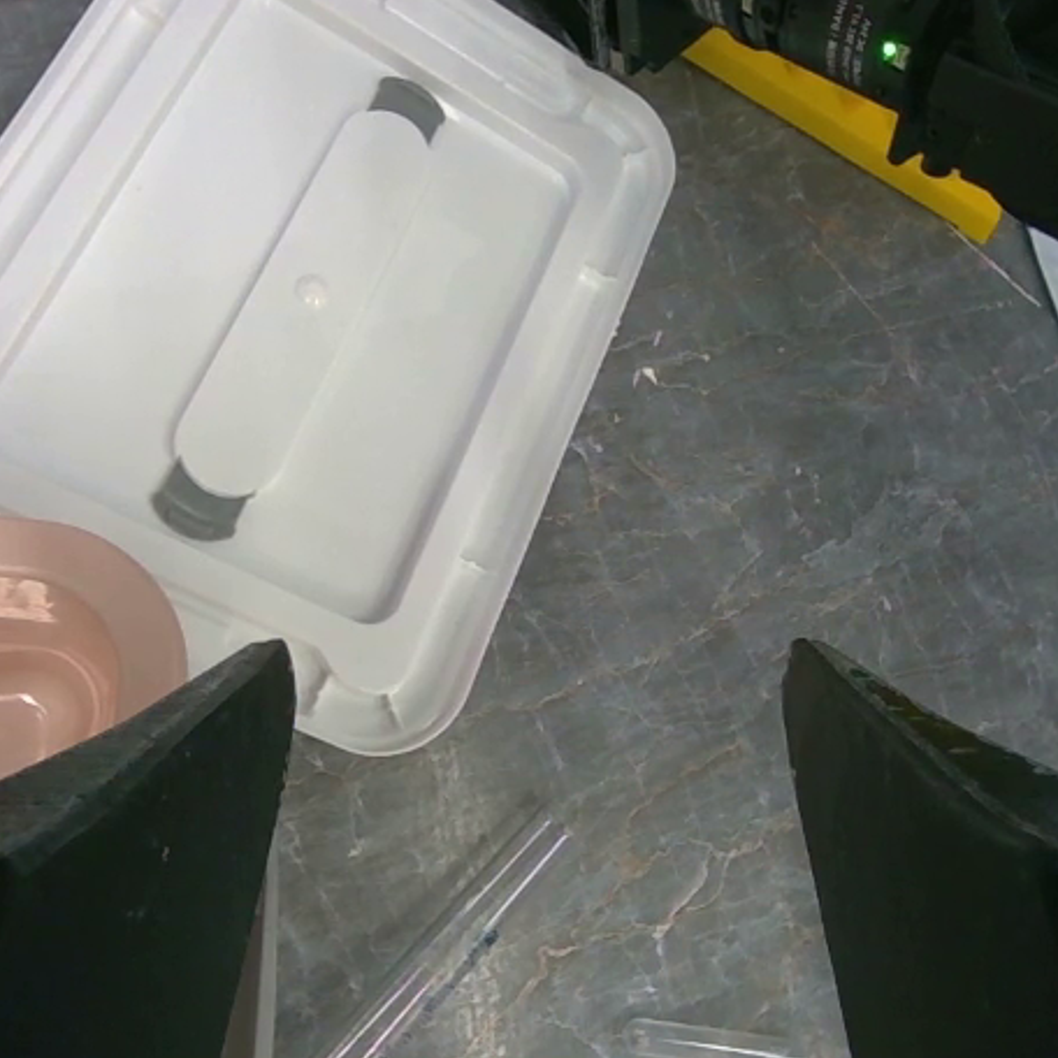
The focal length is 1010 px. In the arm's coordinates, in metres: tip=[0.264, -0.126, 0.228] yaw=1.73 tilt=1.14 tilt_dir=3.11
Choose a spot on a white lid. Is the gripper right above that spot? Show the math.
White lid: pixel (235, 339)
Where the gripper would land: (311, 723)
Error right in the image ≈ -0.033 m
Error up in the image ≈ 0.134 m
Image right, in the arm's axes = (cos(yaw), sin(yaw)) = (cos(1.73), sin(1.73)) = (-0.159, 0.987)
Image up, in the arm's axes = (-sin(yaw), cos(yaw)) = (-0.987, -0.159)
Move = error right × image right + error up × image up = -0.033 × (-0.159, 0.987) + 0.134 × (-0.987, -0.159) = (-0.127, -0.054) m
Goal = tip + move = (0.264, -0.126) + (-0.127, -0.054) = (0.137, -0.180) m
Distance to move = √((-0.127)² + (-0.054)²) = 0.138 m
Lined up (within 0.02 m)? 0.138 ≥ 0.02, so no
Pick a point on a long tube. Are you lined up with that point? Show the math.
Long tube: pixel (462, 936)
Where the gripper would land: (311, 723)
Error right in the image ≈ 0.056 m
Error up in the image ≈ -0.074 m
Image right, in the arm's axes = (cos(yaw), sin(yaw)) = (cos(1.73), sin(1.73)) = (-0.159, 0.987)
Image up, in the arm's axes = (-sin(yaw), cos(yaw)) = (-0.987, -0.159)
Move = error right × image right + error up × image up = 0.056 × (-0.159, 0.987) + (-0.074) × (-0.987, -0.159) = (0.064, 0.067) m
Goal = tip + move = (0.264, -0.126) + (0.064, 0.067) = (0.328, -0.059) m
Distance to move = √(0.064² + 0.067²) = 0.093 m
Lined up (within 0.02 m)? 0.093 ≥ 0.02, so no
